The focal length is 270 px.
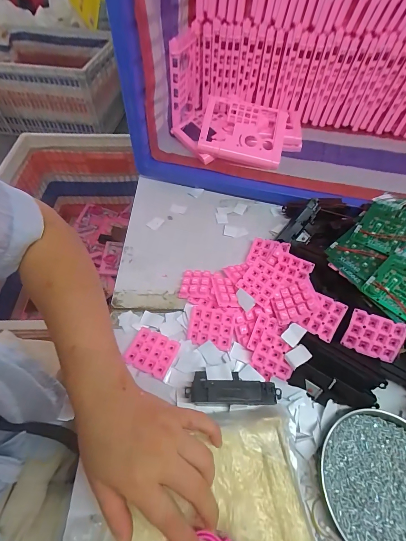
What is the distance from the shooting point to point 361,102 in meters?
0.591

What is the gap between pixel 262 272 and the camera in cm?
38.9

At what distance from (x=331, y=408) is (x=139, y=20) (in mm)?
574

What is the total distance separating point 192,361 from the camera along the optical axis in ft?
1.145

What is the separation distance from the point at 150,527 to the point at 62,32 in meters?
2.612

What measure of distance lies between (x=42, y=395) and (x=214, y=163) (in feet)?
1.611

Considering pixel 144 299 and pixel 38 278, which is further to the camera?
pixel 144 299

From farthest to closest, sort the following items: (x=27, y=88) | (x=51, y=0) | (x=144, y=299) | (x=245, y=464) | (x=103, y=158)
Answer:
(x=51, y=0) → (x=27, y=88) → (x=103, y=158) → (x=144, y=299) → (x=245, y=464)

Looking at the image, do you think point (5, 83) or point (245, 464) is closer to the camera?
point (245, 464)

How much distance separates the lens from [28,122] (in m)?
1.710

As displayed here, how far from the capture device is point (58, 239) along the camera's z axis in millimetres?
321

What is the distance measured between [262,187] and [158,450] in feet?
1.445

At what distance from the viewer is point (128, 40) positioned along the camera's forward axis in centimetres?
38.2

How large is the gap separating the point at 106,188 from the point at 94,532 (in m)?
1.250

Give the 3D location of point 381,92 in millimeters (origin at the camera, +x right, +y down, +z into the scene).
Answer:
(377, -375, 571)

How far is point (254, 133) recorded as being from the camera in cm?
53.7

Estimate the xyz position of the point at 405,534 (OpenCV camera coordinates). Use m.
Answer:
(0.190, 0.247, 0.253)

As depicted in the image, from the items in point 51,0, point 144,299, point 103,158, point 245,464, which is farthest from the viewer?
point 51,0

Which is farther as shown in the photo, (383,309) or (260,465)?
(383,309)

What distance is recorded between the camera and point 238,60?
23.49 inches

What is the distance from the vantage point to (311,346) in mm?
327

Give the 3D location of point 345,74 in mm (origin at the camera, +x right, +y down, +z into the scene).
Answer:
(298, -412, 569)

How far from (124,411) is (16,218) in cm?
22.0
